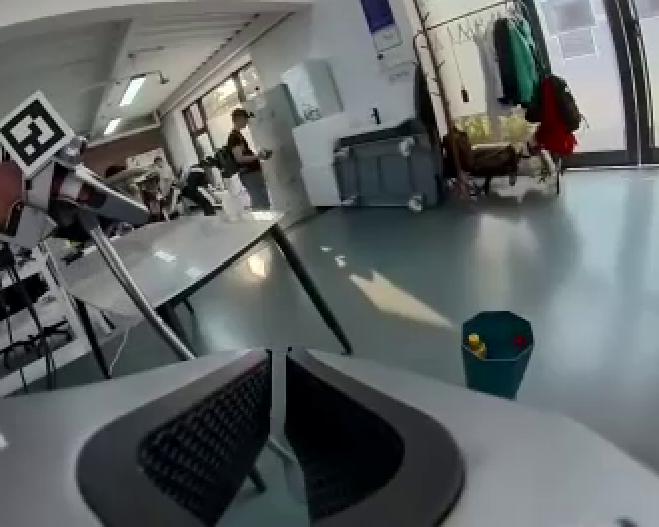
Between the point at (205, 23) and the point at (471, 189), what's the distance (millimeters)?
approx. 3303 millimeters
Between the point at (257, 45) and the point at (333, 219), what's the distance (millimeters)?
approx. 2537 millimeters
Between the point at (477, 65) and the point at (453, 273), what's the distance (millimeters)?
approx. 1796 millimeters
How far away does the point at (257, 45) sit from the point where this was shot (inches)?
approx. 126.7 inches
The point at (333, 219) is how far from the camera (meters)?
approx. 3.140 meters
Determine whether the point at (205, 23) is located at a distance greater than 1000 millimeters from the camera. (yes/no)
yes
